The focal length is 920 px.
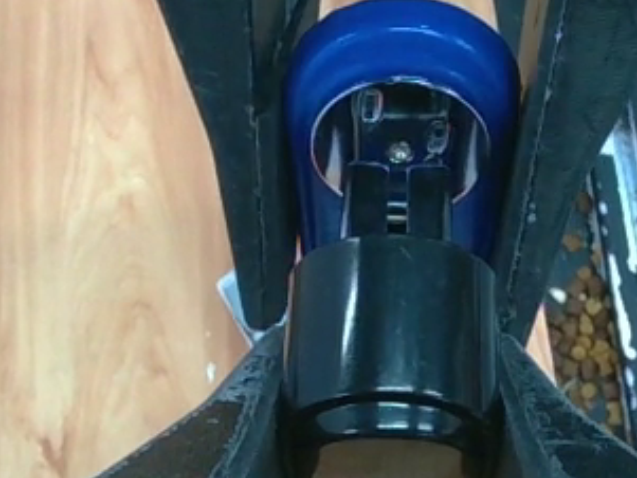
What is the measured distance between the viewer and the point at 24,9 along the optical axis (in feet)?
1.463

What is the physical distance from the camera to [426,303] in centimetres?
11.0

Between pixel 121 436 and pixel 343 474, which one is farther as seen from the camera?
pixel 121 436

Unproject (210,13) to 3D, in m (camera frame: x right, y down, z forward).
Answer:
(-0.015, -0.031, 0.128)

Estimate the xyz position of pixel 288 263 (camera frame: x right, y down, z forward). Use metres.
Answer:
(-0.005, 0.004, 0.158)

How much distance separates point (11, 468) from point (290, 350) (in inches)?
11.78

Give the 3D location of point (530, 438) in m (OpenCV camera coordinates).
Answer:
(0.023, 0.021, 0.096)

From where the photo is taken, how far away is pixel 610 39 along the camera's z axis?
11.9 cm

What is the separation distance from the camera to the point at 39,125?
425mm

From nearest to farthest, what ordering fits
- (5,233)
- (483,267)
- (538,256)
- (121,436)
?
1. (483,267)
2. (538,256)
3. (121,436)
4. (5,233)

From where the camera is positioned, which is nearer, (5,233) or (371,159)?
(371,159)

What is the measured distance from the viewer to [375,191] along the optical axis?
0.126 m

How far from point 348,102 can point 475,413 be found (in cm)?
5.3

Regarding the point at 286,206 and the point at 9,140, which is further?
the point at 9,140

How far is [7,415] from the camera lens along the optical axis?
386 mm

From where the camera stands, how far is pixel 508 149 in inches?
5.45

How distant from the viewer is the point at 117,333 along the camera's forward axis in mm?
389

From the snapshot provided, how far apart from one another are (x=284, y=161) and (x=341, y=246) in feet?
0.110

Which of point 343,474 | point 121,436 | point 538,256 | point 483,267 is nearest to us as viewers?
point 343,474

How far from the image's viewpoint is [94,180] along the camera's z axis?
0.412 metres

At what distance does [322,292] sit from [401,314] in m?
0.011

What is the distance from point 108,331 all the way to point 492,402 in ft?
0.987

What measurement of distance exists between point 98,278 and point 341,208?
283 millimetres
